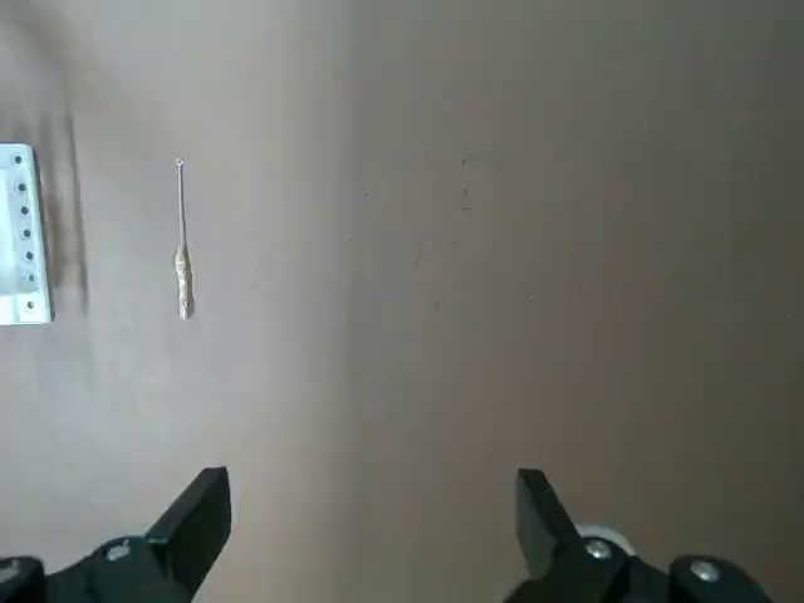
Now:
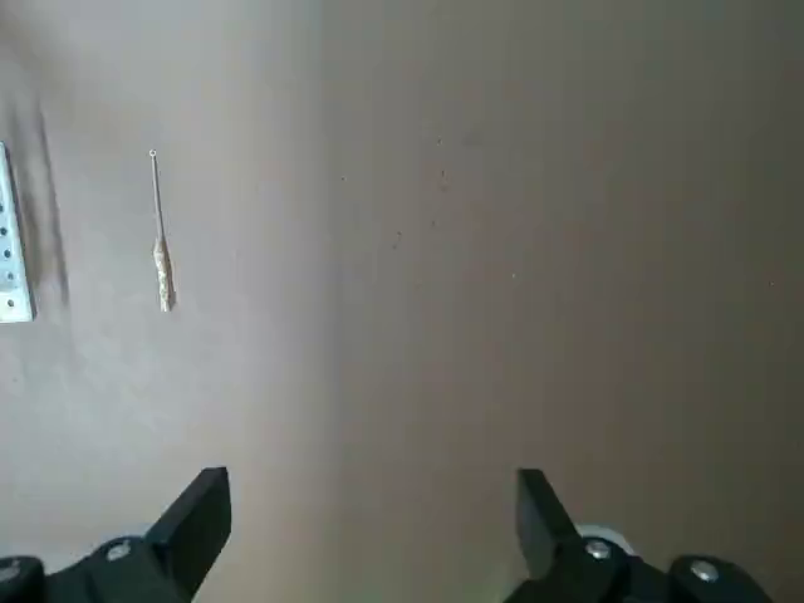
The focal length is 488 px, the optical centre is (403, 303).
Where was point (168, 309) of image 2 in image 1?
[187, 317]
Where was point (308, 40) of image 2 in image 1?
[338, 58]
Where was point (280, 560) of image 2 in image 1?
[286, 572]
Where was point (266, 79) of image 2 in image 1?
[295, 94]
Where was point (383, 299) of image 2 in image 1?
[401, 315]
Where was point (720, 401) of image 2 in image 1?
[731, 428]
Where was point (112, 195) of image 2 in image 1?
[136, 201]
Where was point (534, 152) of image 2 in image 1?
[556, 176]
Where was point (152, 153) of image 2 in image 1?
[179, 162]
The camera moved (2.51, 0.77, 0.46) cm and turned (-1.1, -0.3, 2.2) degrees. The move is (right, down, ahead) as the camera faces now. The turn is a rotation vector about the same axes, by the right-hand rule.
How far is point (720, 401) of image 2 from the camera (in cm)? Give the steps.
Match in image 1: (731, 428)
Lens distortion: small
Without the rotation = (731, 428) rotated by (1.1, 0.3, -2.2) degrees = (738, 406)
Shift in x = 738 − 720 = 18 px
Pixels from centre = 738 − 403 = 335 px
Depth = (focal length × move right − pixels from centre × move ahead) / shift = (488 × 2.51 − 335 × 0.46) / 18 = (1224.88 − 154.1) / 18 = 1070.78 / 18 = 59.5 cm
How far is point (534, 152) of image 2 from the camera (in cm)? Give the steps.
Match in image 1: (556, 176)
Lens distortion: small
Without the rotation = (556, 176) rotated by (1.1, 0.3, -2.2) degrees = (554, 160)
Shift in x = 554 − 534 = 20 px
Pixels from centre = 554 − 403 = 151 px
Depth = (focal length × move right − pixels from centre × move ahead) / shift = (488 × 2.51 − 151 × 0.46) / 20 = (1224.88 − 69.46) / 20 = 1155.42 / 20 = 57.8 cm
